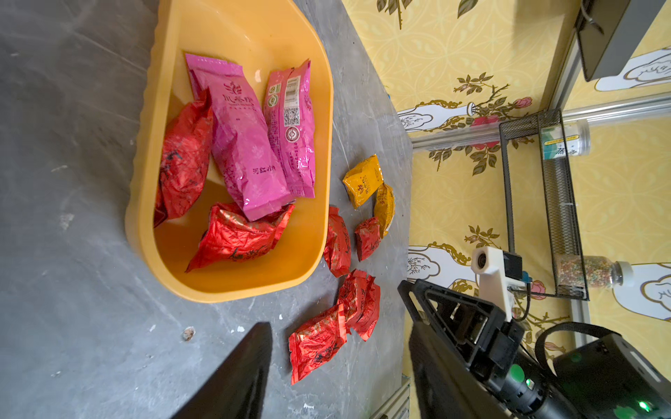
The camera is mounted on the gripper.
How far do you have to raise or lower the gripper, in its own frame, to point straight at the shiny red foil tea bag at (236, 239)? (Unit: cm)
Down: 2.2 centimetres
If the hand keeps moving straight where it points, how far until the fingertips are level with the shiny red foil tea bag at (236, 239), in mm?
95 millimetres
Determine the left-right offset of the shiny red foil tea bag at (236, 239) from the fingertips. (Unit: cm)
Left: 8.2 centimetres
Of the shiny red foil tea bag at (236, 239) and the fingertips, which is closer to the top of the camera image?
The shiny red foil tea bag at (236, 239)
